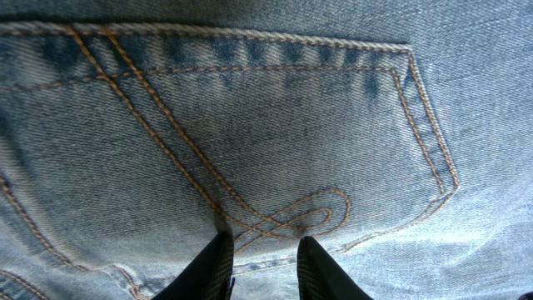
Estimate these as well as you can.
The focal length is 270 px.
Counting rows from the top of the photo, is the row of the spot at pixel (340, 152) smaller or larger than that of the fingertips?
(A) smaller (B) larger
A
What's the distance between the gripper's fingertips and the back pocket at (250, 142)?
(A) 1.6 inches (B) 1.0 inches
A
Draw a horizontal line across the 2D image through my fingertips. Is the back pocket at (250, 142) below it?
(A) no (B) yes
A
